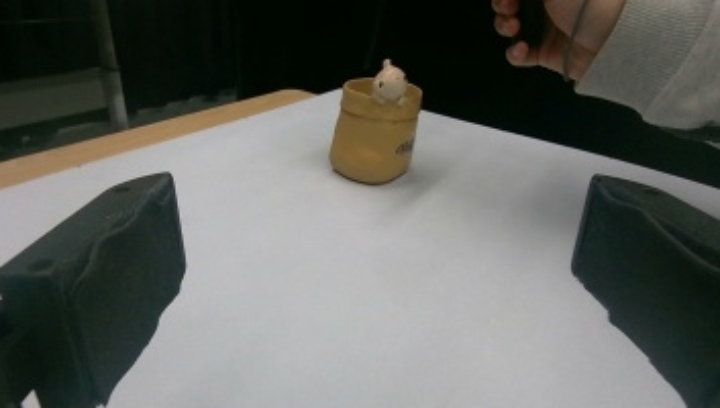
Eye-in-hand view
Give me the depth of the spot at (x=129, y=86). [cm] No need to be exact. Don't use digits.
Answer: two hundred twenty centimetres
Along the optical axis, what's the offset from the spot at (x=158, y=345) to the spot at (x=282, y=13) in cm? No need to be exact. Don't use digits.
Answer: one hundred fourteen centimetres
What depth would a depth sensor at the camera report for the spot at (x=190, y=52) in cm? No need to be exact. Don't use digits.
Answer: two hundred forty-three centimetres
Depth estimate for the spot at (x=278, y=196), please. [cm] No need to be exact. Don't use digits.
Answer: thirty-seven centimetres
Which is the closer of the two, the spot at (x=96, y=15) or the spot at (x=317, y=62)?
Answer: the spot at (x=317, y=62)
